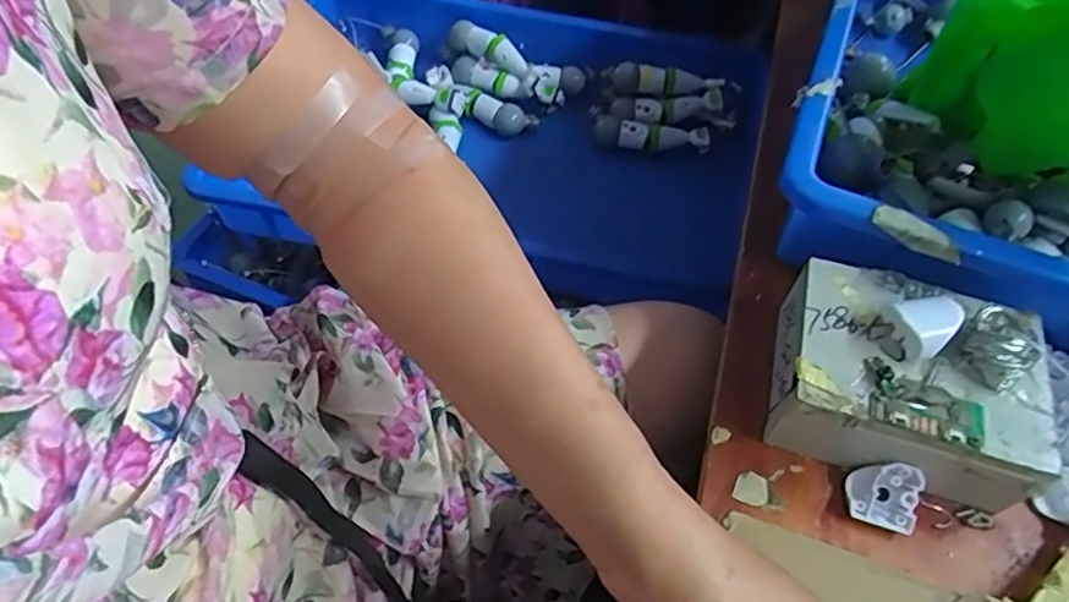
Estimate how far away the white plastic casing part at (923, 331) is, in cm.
34.4
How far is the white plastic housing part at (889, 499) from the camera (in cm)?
34.4
